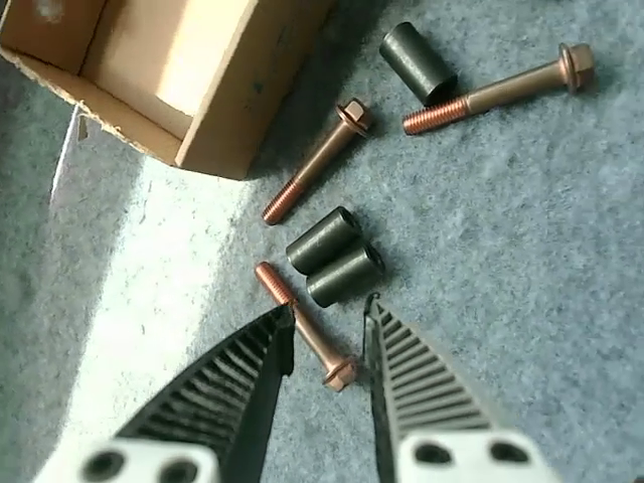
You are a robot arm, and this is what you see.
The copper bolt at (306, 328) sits 222 mm from the camera.
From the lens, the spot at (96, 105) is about 240 mm away.
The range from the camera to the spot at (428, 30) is 208 mm.
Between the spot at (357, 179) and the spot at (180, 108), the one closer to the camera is the spot at (357, 179).
